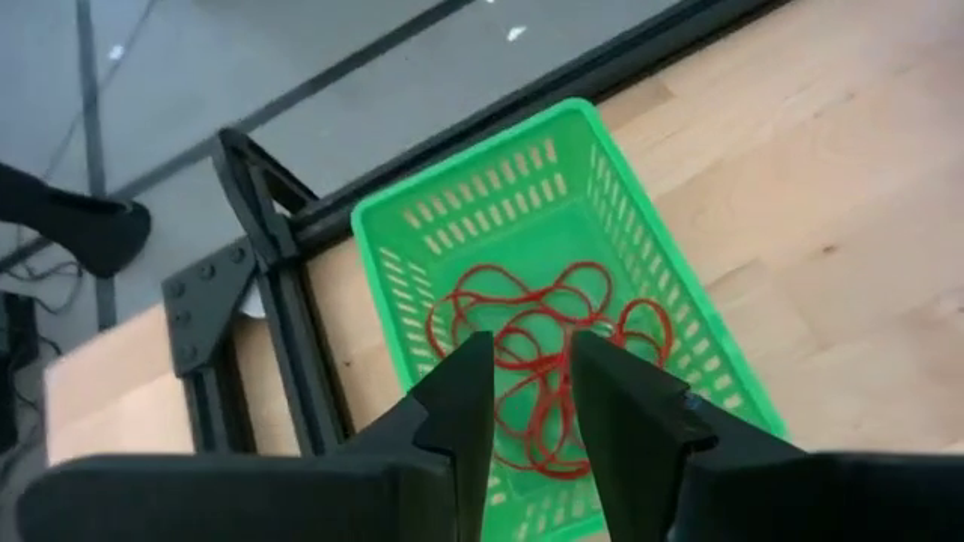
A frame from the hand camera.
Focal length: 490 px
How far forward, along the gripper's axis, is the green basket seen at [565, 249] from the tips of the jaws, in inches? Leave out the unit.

5.2

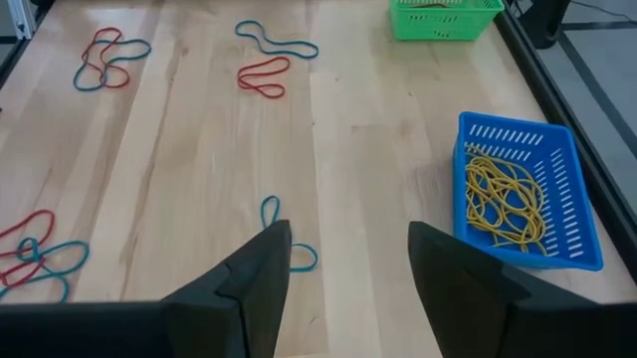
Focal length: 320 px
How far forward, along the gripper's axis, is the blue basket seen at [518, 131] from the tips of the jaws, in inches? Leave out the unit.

9.6

